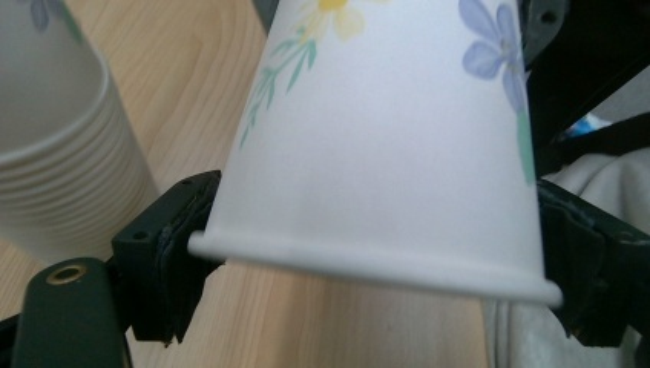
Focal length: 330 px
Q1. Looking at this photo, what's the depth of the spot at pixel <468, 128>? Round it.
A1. 7 cm

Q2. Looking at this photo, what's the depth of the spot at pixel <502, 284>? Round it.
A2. 6 cm

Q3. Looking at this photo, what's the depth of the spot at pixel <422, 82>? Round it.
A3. 7 cm

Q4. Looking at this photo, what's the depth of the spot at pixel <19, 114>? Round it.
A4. 10 cm

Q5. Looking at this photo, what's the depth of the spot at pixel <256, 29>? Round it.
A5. 32 cm

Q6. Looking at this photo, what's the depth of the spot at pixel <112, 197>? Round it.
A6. 15 cm

